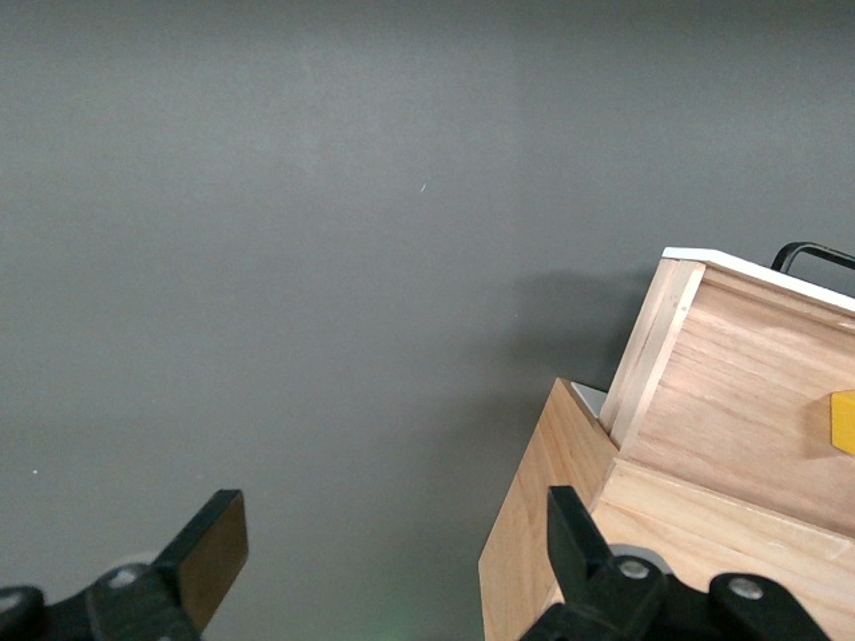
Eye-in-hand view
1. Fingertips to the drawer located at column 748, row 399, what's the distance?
Approximately 41.2 cm
